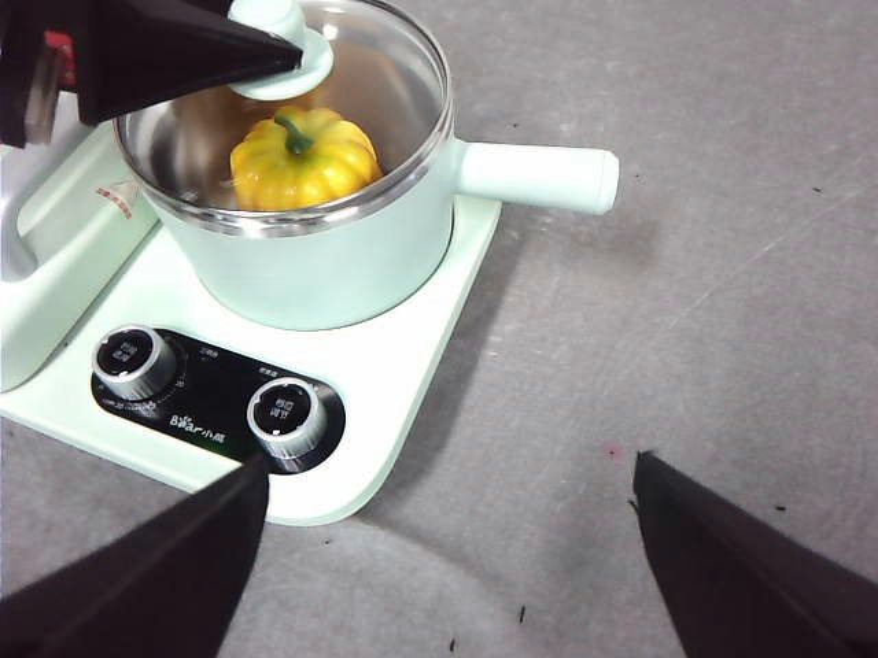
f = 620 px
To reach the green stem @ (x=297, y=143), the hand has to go left.
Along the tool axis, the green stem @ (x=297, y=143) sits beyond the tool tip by 23 cm.
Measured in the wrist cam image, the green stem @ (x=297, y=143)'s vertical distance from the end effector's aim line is 4 cm up.
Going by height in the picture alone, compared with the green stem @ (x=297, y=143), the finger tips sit lower.
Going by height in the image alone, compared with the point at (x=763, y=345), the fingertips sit lower.
